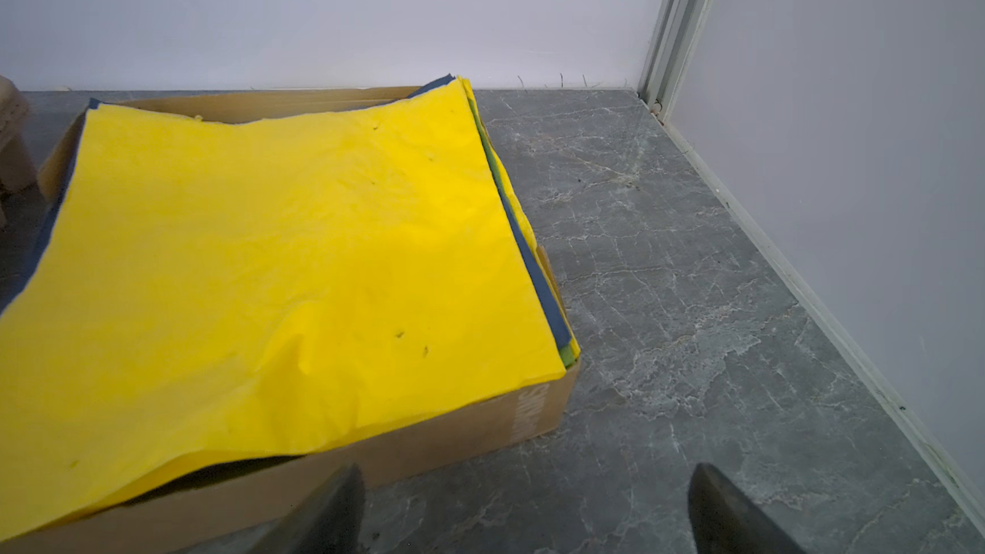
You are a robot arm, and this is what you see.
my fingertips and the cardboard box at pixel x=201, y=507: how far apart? 4.0 in.
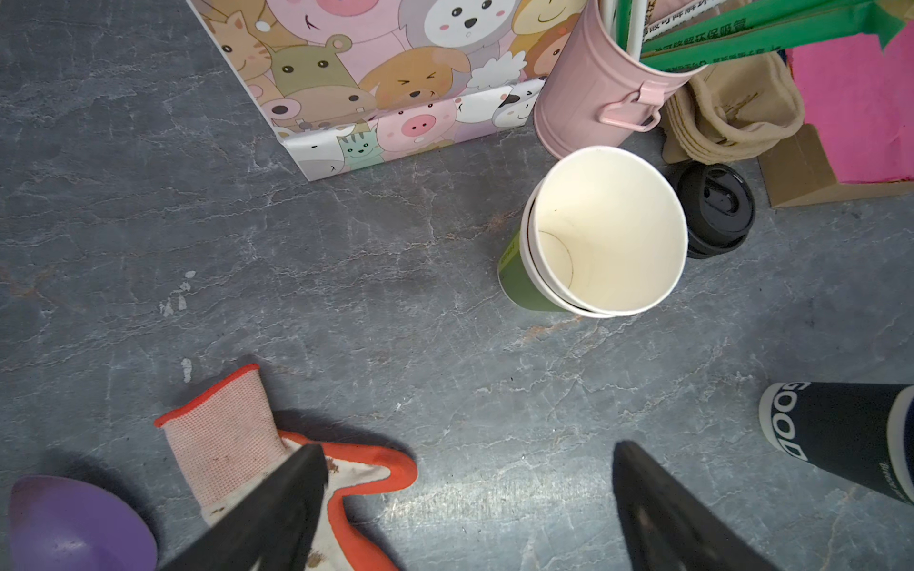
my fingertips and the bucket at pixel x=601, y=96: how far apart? 9.9 in.
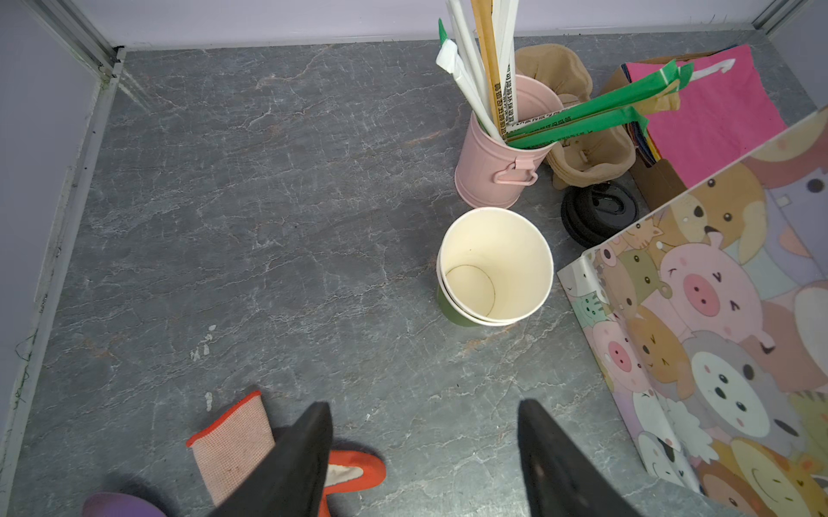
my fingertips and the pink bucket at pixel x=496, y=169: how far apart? 10.4 in.
